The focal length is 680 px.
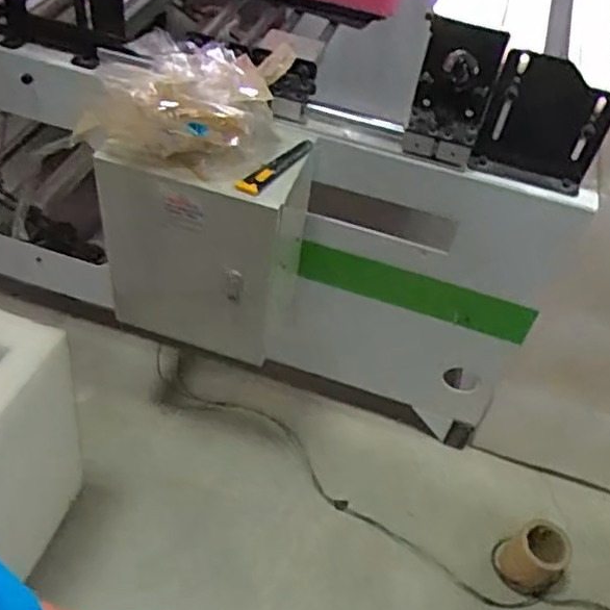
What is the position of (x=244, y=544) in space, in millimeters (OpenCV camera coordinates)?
(-132, 519, 1482)

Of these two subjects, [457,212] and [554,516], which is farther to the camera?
[554,516]

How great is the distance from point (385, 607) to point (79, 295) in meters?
0.991

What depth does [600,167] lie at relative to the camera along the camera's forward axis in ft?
3.427

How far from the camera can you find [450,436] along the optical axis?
5.081ft

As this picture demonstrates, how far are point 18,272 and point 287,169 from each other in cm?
93.8

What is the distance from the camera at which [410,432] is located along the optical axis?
5.158 feet

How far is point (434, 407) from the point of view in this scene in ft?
4.940

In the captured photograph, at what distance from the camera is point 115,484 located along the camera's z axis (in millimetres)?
1450

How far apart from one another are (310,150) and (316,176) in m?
0.059

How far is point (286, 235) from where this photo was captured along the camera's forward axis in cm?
116.7

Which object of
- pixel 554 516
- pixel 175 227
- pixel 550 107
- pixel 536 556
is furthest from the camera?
pixel 554 516

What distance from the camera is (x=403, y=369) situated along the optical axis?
1458 mm

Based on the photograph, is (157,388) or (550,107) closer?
(550,107)

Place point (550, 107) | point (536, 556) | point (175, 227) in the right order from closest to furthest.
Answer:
point (550, 107) < point (175, 227) < point (536, 556)

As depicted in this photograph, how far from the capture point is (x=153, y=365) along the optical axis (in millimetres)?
1586

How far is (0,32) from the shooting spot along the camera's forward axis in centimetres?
120.9

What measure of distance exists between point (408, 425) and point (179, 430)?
526mm

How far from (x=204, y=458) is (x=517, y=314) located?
756 mm

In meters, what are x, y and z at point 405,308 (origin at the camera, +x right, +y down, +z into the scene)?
(0.197, 0.007, 1.339)

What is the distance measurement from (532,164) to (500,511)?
783mm

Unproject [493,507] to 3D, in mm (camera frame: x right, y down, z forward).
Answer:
(408, 437, 1481)

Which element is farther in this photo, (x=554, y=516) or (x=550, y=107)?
(x=554, y=516)
